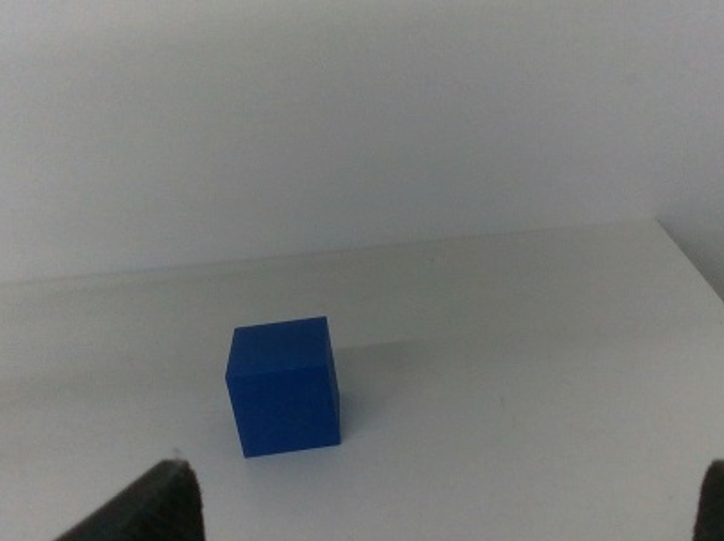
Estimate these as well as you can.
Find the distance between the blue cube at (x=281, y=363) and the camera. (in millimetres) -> 396mm
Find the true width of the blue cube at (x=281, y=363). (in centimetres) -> 5.2cm
